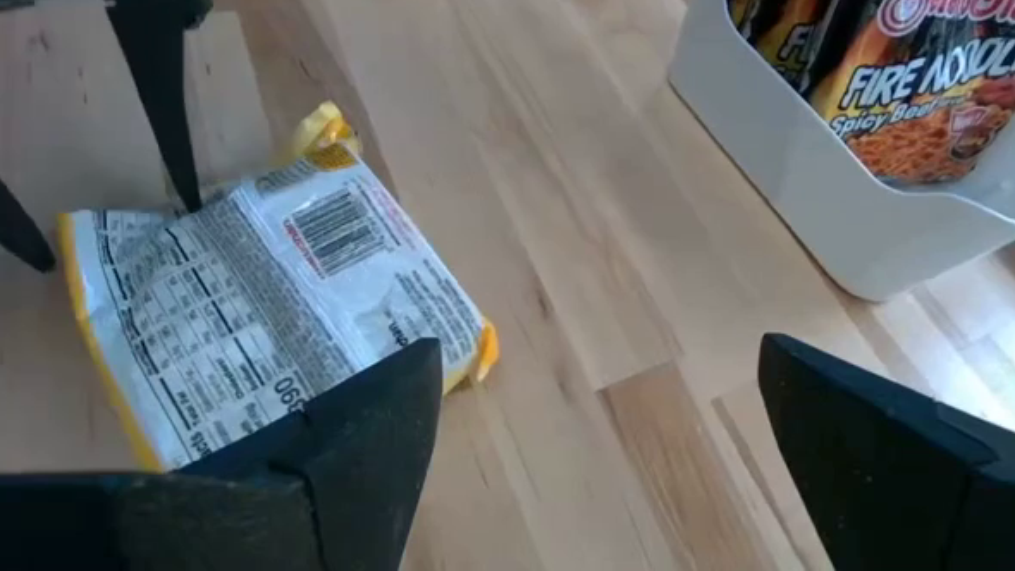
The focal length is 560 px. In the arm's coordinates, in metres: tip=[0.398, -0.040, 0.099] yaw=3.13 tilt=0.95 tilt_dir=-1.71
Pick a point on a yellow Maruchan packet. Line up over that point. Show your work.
Yellow Maruchan packet: pixel (246, 298)
Spot straight below the gripper: (530, 478)
Gap right in the image ≈ -0.099 m
Gap up in the image ≈ 0.043 m
Image right, in the arm's axes = (cos(yaw), sin(yaw)) = (cos(3.13), sin(3.13)) = (-1.000, 0.012)
Image up, in the arm's axes = (-sin(yaw), cos(yaw)) = (-0.012, -1.000)
Move = gap right × image right + gap up × image up = -0.099 × (-1.000, 0.012) + 0.043 × (-0.012, -1.000) = (0.098, -0.044) m
Goal = tip + move = (0.398, -0.040) + (0.098, -0.044) = (0.496, -0.084) m
Length of the move = √(0.098² + (-0.044)²) = 0.107 m
Lined up to begin with (within 0.02 m)? 0.107 ≥ 0.02, so no
